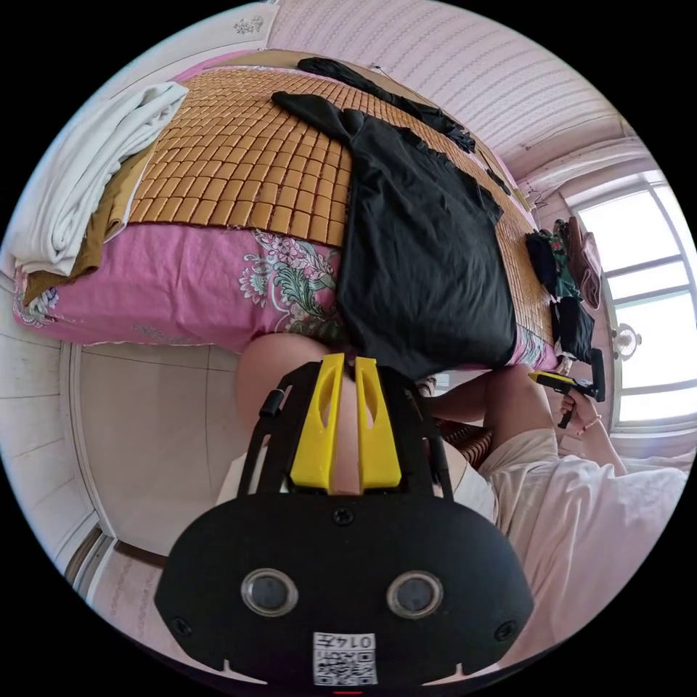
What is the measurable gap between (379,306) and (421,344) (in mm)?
119

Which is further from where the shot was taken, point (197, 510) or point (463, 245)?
point (197, 510)

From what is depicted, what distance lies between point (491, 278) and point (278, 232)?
1.760ft

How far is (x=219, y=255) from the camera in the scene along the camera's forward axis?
211 millimetres

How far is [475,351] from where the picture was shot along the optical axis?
44.3 cm

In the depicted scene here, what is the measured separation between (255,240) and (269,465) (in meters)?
0.271

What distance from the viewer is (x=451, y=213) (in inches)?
16.24

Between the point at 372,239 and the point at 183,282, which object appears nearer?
the point at 183,282

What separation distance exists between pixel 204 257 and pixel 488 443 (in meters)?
0.682

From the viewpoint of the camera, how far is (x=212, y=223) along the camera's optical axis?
20.2 centimetres

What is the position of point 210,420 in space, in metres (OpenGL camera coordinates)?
(-0.555, -0.253, -0.669)

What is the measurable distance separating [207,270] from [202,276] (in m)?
0.010

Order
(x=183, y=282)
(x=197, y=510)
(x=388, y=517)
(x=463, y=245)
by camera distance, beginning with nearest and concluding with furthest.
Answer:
(x=388, y=517) < (x=183, y=282) < (x=463, y=245) < (x=197, y=510)

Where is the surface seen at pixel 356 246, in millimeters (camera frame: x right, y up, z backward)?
(7, 166, -285)

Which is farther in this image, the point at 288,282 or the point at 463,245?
the point at 463,245

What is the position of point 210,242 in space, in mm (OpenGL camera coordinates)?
(-184, 148, -206)

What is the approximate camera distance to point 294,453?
2.63 inches

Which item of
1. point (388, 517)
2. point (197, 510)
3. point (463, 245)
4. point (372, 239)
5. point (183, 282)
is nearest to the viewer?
point (388, 517)

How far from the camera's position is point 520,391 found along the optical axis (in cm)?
50.1

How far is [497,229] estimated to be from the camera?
57.7 cm

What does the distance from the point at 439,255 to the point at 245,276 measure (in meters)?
0.356

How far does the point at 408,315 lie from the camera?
1.068 ft

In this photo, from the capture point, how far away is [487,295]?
438 mm
